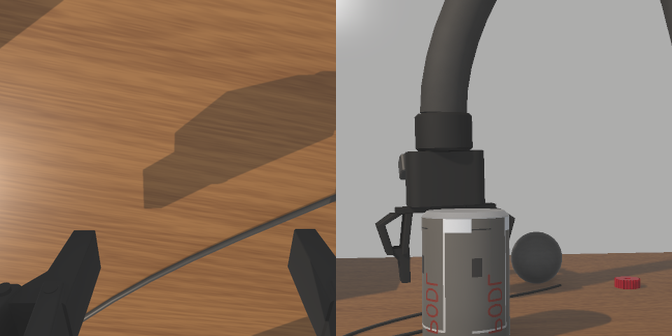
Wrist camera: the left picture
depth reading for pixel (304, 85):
13.5 cm.
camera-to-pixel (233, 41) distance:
12.9 cm.
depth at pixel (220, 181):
15.5 cm.
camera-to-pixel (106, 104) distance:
14.1 cm.
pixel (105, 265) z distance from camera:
17.8 cm.
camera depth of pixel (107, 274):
18.0 cm.
